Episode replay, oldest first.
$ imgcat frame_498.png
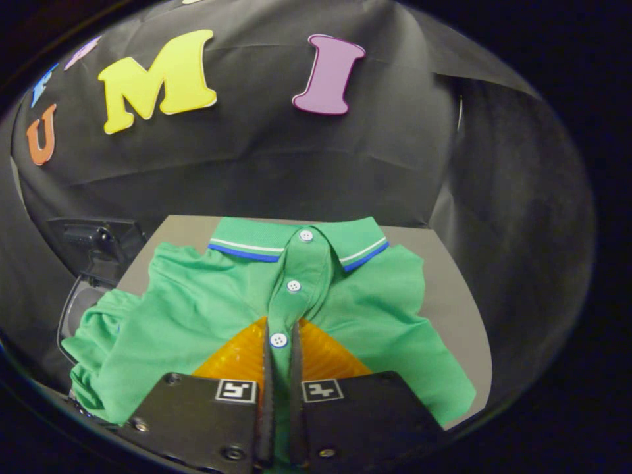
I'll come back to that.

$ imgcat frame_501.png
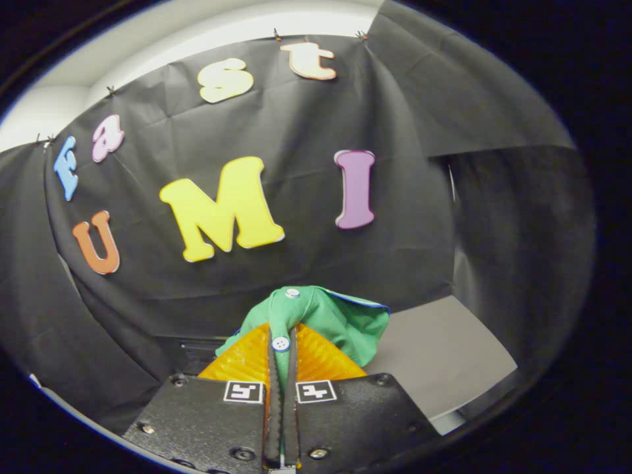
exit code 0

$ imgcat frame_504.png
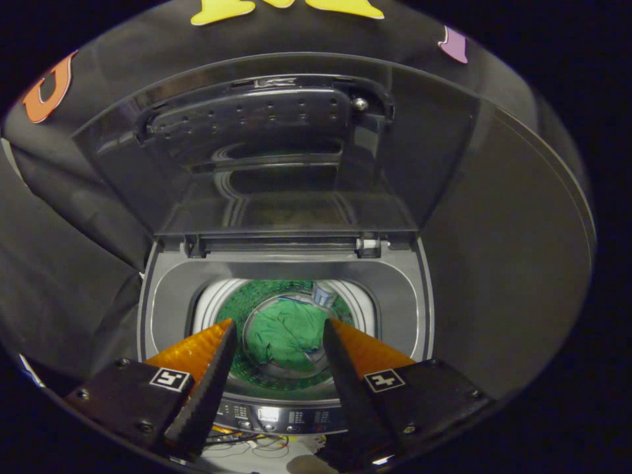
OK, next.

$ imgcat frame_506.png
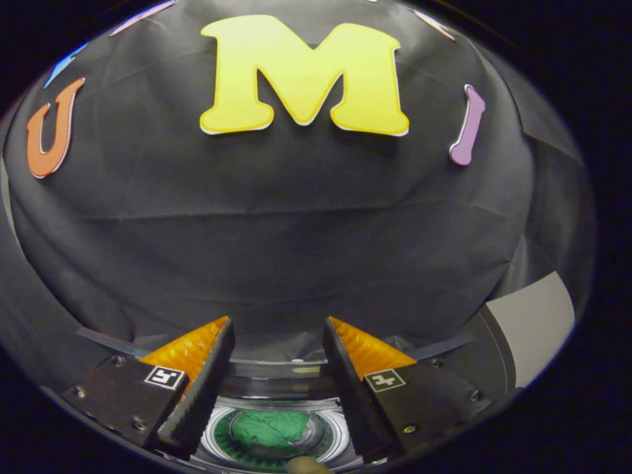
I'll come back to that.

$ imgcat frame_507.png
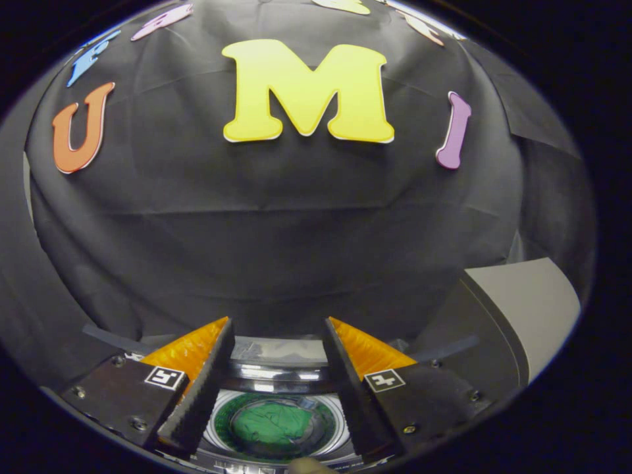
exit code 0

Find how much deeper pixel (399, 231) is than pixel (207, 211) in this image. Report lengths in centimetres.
I'd say 13.7 centimeters.
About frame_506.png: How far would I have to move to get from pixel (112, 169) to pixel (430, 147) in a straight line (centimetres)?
Roughly 66.3 centimeters.
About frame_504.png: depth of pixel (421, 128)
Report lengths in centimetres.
Close to 13.0 centimeters.
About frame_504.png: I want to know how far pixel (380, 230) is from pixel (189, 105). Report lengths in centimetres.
My estimate is 22.9 centimeters.
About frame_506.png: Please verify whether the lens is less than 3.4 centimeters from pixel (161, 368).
No.
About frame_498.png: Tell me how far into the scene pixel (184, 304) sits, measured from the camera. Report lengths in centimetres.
Maybe 13.2 centimeters.
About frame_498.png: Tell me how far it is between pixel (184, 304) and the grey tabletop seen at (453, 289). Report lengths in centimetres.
Straight line: 26.1 centimeters.
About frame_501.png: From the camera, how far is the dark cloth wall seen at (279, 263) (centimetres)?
Estimated at 69.0 centimeters.
